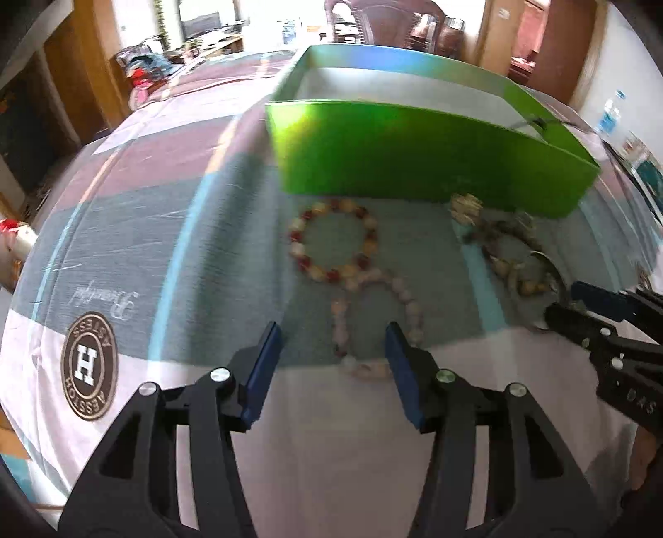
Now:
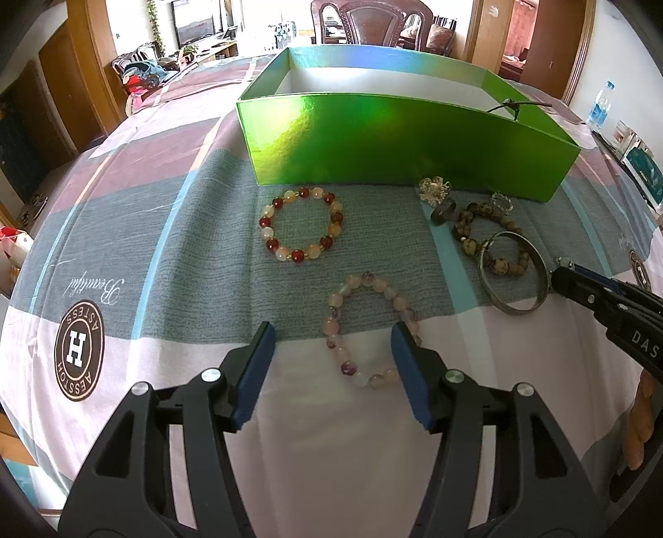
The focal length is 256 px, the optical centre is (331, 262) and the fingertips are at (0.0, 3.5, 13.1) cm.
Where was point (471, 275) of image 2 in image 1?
[500, 296]
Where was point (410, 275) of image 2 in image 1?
[442, 296]
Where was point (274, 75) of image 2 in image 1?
[296, 74]
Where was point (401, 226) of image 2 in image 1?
[433, 245]
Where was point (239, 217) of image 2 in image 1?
[265, 229]
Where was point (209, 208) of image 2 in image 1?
[231, 218]
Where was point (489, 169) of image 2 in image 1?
[513, 186]
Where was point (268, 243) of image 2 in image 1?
[300, 261]
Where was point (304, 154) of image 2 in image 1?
[336, 165]
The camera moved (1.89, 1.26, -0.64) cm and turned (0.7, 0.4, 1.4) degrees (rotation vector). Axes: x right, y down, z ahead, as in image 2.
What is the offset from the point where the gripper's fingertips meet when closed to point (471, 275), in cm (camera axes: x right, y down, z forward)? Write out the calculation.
Same point in image 1: (500, 296)
Lens distortion: too large to triangulate
Depth ≈ 14.4 cm
Right of the camera ≈ 8.8 cm
Down from the camera ≈ 0.8 cm
From the fingertips = (right, down, depth) - fingertips = (8.8, 0.8, 14.4) - (0.0, 3.5, 13.1) = (8.8, -2.7, 1.3) cm
Is that point where the fingertips would close? no
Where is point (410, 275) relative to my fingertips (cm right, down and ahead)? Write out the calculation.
Same point in image 1: (442, 296)
Lens distortion: too large to triangulate
Depth ≈ 14.5 cm
Right of the camera = (x - centre x) * depth / focal length = (410 - 331) * 14.5 / 256 = 4.5 cm
Down from the camera = (y - centre y) * depth / focal length = (275 - 262) * 14.5 / 256 = 0.7 cm
From the fingertips = (right, down, depth) - fingertips = (4.5, 0.7, 14.5) - (0.0, 3.5, 13.1) = (4.5, -2.8, 1.4) cm
Is that point where the fingertips would close? no
